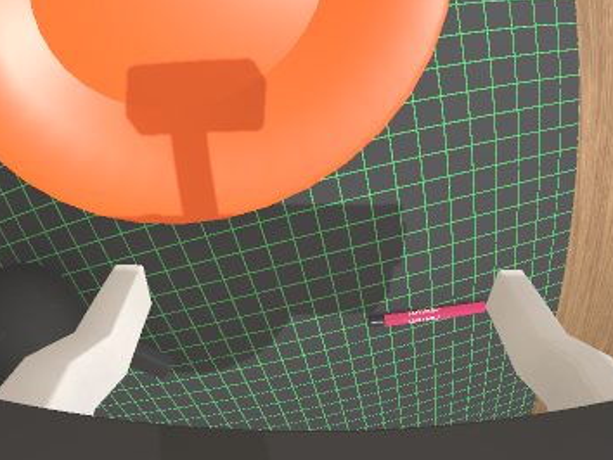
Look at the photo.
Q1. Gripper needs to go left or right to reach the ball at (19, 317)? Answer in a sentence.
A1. For alignment with the ball at (19, 317), the direction of travel is left.

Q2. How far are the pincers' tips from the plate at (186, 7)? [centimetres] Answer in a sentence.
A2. The gap between the jaw tips and the plate at (186, 7) is about 12.0 cm.

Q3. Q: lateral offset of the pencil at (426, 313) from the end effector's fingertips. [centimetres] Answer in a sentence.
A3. With respect to the gripper tips, the lateral displacement of the pencil at (426, 313) is 6.6 cm to the right.

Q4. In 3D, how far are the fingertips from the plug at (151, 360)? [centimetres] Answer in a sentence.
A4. The gap between the jaw tips and the plug at (151, 360) is about 15.6 cm.

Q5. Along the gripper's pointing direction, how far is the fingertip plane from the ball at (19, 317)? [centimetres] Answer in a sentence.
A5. Along where the gripper points, the separation between its tips and the ball at (19, 317) is 2.2 cm.

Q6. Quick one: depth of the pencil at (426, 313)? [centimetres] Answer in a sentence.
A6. Seen from the camera, the pencil at (426, 313) lies at a depth of 23.9 cm.

